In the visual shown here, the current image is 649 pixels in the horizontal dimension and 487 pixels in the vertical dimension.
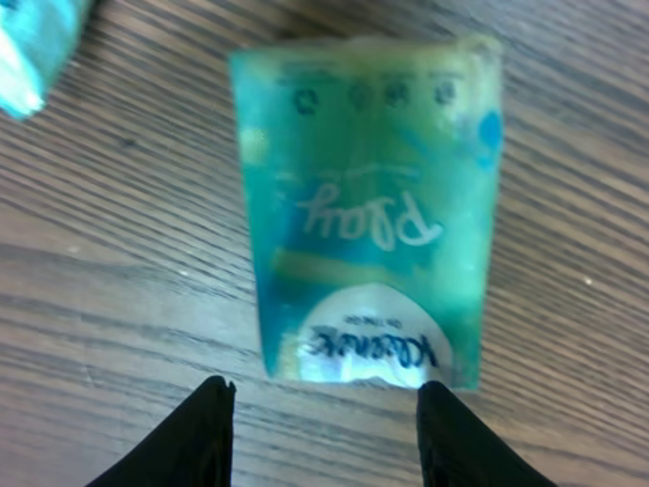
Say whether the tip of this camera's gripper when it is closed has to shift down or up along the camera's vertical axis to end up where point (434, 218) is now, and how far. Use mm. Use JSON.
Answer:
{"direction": "up", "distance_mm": 39}

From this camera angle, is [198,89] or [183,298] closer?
[198,89]

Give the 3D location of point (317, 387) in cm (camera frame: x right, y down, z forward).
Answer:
(-0.2, 4.5, 13.8)

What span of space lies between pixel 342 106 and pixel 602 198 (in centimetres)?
7.4

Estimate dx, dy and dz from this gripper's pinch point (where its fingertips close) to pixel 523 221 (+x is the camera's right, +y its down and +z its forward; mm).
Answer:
(49, -40, 16)

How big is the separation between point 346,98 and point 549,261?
0.243 feet

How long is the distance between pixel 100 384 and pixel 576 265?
15.1cm

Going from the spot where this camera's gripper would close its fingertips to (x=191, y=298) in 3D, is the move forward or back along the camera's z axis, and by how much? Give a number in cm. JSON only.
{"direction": "forward", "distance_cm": 3.6}

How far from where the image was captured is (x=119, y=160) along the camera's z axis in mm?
117

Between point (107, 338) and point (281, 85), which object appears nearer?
point (281, 85)

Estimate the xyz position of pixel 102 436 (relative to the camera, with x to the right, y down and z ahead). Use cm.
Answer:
(-7.8, 6.8, 15.6)

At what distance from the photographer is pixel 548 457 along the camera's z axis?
13.9 cm

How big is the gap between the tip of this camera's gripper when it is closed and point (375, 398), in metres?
0.047

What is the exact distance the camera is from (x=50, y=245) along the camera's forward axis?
0.422 feet

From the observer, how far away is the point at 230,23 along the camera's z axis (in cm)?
10.1

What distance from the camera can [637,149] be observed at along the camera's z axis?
0.102m

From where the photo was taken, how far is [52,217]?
12.5 centimetres

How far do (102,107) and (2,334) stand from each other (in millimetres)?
86

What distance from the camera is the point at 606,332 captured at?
0.121m

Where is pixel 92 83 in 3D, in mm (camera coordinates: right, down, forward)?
(-58, -40, 110)

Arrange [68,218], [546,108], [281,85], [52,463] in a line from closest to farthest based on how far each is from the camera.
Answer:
[281,85], [546,108], [68,218], [52,463]

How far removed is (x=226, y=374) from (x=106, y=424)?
51mm

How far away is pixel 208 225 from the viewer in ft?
0.397

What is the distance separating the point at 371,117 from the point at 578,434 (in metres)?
0.123

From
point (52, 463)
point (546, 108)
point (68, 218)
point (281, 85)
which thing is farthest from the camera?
point (52, 463)

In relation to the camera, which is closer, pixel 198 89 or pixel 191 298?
pixel 198 89

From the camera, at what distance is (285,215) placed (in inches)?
3.37
